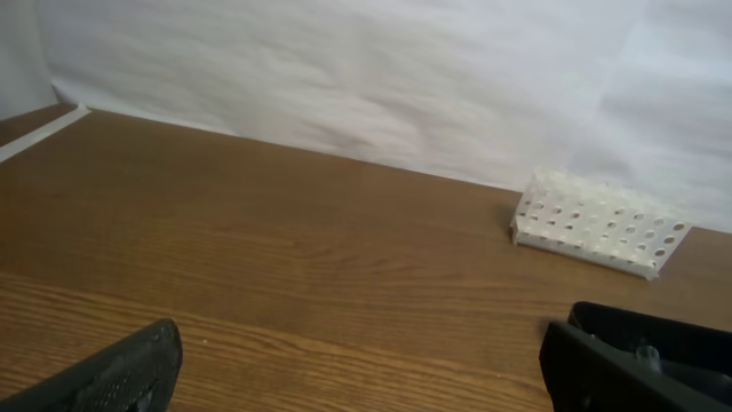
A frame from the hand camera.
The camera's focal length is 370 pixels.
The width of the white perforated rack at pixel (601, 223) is 9.5 cm.
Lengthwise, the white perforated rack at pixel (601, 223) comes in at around 18.7 cm.
